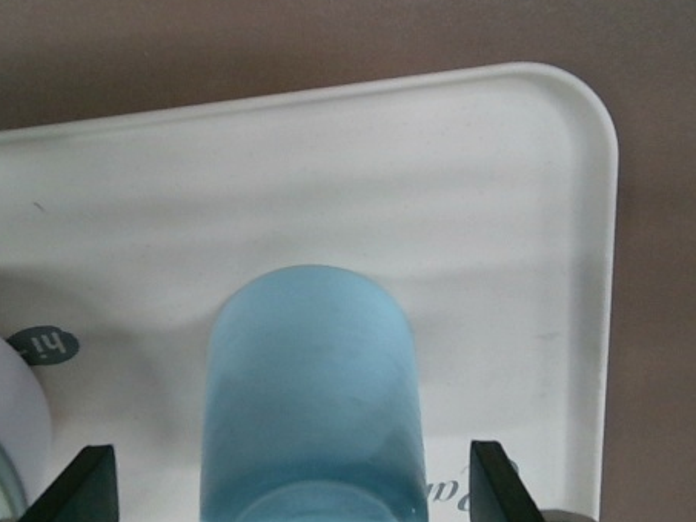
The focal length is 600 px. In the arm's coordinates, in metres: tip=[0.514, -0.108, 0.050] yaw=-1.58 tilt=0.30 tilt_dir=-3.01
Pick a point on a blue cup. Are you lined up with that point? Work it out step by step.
Blue cup: at (315, 430)
Going straight down, the gripper lands at: (296, 454)
Gap right in the picture ~ 0.006 m
Gap up in the picture ~ 0.025 m
Picture right, in the arm's axes = (cos(yaw), sin(yaw)) = (cos(-1.58), sin(-1.58)) = (-0.009, -1.000)
Picture up, in the arm's axes = (-sin(yaw), cos(yaw)) = (1.000, -0.009)
Move = gap right * picture right + gap up * picture up = 0.006 * (-0.009, -1.000) + 0.025 * (1.000, -0.009) = (0.025, -0.006) m
New position = tip + move = (0.514, -0.108) + (0.025, -0.006) = (0.539, -0.114) m
Distance to move = sqrt(0.025**2 + (-0.006)**2) = 0.026 m
Lined up (within 0.02 m)? 0.026 >= 0.02, so no
